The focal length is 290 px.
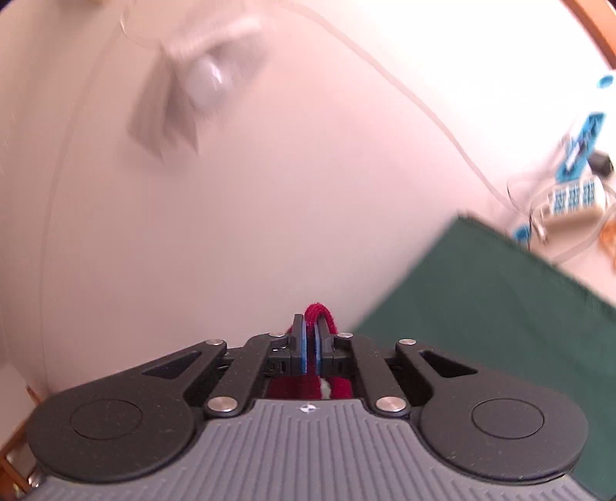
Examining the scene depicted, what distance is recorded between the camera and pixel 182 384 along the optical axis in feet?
0.204

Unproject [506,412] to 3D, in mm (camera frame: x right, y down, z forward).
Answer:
(44, 36, 46)

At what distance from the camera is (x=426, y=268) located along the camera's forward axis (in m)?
0.629

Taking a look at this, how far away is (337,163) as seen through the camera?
654 mm

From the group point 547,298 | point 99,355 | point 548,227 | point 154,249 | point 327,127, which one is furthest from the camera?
point 99,355

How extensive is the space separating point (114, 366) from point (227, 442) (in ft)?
4.383

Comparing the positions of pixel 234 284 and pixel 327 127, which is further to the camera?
pixel 234 284

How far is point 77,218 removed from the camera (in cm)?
76.3

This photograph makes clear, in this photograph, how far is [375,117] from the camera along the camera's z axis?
0.608 meters

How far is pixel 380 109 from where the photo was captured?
601mm

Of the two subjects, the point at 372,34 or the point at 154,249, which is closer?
the point at 372,34

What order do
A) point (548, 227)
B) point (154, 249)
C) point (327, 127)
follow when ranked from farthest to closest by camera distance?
point (154, 249), point (327, 127), point (548, 227)

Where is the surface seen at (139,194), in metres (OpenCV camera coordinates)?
(-0.507, -0.177, 0.720)

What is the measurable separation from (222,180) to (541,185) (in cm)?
84.4

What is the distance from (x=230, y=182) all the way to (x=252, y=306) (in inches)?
13.73

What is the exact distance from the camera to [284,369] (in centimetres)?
9.7

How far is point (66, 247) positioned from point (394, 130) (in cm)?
119.4

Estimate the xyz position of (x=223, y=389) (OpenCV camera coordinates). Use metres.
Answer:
(-0.022, 0.032, 0.062)

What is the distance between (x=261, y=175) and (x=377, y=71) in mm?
384

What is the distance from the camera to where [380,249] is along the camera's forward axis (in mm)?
711

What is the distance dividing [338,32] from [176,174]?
560 mm

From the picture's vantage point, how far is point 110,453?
1.34 inches
